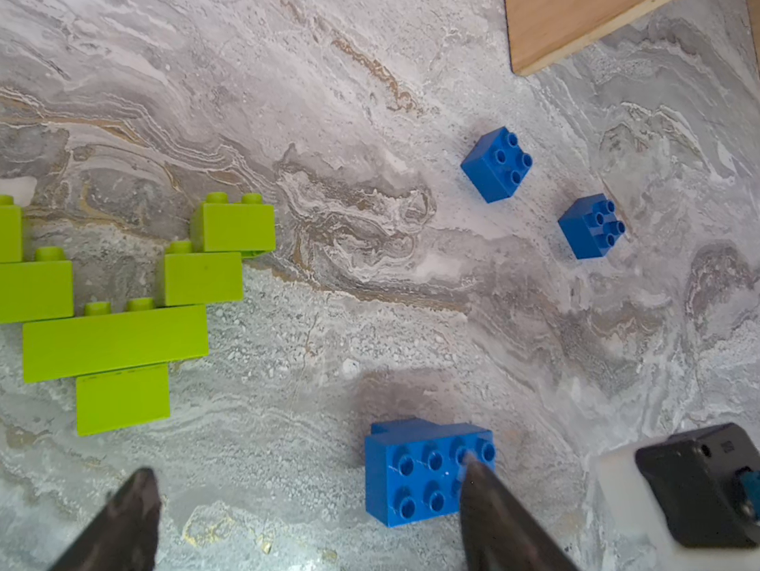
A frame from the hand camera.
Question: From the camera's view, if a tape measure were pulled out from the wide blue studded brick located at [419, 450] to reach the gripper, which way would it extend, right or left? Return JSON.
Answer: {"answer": "left"}

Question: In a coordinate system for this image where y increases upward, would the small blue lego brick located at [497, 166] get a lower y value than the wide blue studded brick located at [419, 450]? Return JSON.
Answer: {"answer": "no"}

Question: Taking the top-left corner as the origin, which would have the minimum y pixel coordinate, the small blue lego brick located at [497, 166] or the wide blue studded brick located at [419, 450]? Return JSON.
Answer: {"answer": "the small blue lego brick"}

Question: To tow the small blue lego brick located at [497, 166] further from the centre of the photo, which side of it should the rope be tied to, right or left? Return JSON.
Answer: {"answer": "right"}

